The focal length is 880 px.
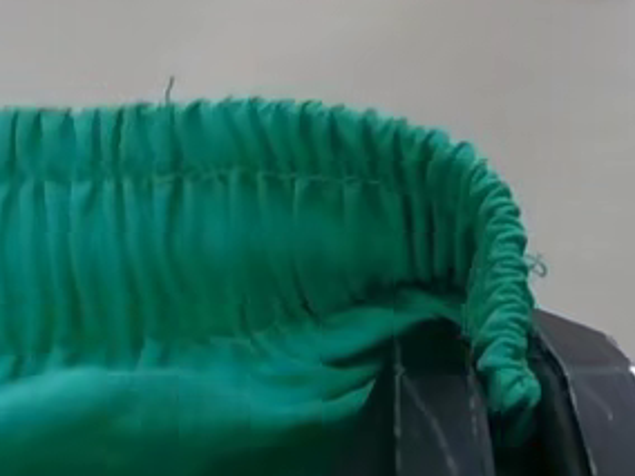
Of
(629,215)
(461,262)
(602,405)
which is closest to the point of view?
(602,405)

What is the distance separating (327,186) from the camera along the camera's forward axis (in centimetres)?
10.1

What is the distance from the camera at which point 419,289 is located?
0.098 m

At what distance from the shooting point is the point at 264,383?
0.095 metres

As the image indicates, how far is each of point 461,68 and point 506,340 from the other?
14.1cm

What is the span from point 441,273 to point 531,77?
0.125m

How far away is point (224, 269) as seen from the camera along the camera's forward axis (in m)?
0.101

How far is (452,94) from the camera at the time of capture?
7.91 inches

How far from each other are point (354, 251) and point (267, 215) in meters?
0.011

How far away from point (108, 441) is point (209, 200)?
0.032 m

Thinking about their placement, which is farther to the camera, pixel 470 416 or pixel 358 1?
pixel 358 1

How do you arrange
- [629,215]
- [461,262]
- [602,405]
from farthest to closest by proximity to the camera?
[629,215] > [461,262] > [602,405]

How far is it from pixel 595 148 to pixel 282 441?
128 millimetres

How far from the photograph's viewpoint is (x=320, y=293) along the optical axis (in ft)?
0.328

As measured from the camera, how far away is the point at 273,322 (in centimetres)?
10.0

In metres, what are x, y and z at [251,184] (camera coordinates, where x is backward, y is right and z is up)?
(-0.105, -0.008, 0.006)

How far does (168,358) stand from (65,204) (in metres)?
0.024

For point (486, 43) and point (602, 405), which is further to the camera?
point (486, 43)

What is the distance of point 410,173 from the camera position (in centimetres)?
9.7

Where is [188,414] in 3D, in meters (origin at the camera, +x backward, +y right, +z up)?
(-0.090, -0.013, -0.018)

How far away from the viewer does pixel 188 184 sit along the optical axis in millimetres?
108

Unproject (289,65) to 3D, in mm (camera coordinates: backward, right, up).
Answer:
(-205, -6, 40)

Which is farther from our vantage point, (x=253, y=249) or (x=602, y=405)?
(x=253, y=249)
